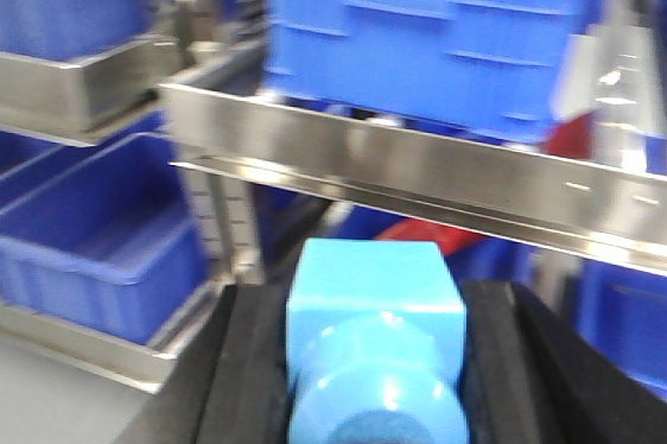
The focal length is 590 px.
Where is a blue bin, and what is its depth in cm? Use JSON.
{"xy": [439, 17], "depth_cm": 59.6}
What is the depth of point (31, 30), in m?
0.78
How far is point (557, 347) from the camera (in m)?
0.09
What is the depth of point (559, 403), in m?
0.08
